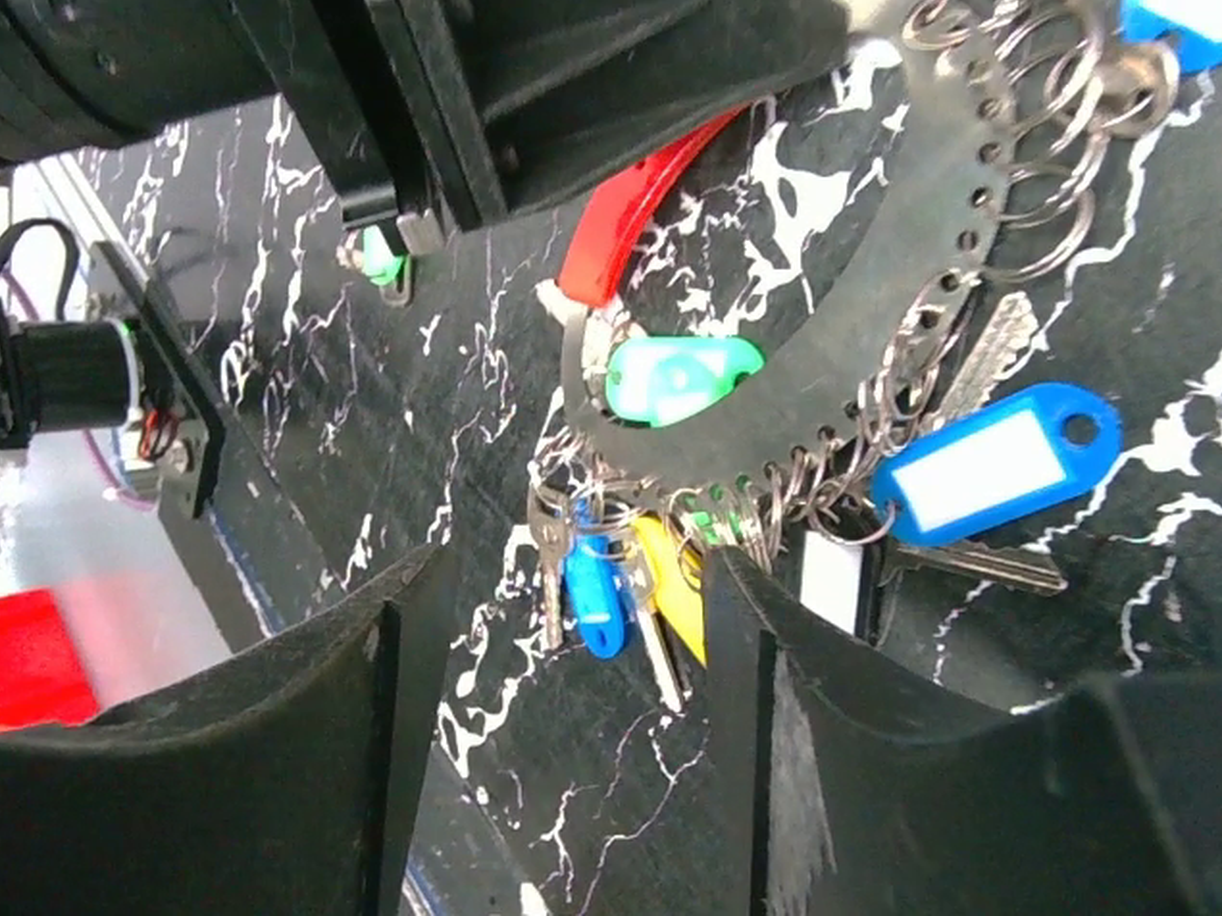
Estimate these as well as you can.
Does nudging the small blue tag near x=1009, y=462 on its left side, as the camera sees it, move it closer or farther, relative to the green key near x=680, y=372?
farther
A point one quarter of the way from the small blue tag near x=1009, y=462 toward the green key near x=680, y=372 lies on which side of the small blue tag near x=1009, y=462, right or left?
left
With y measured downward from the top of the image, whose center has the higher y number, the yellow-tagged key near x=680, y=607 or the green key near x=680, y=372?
the yellow-tagged key
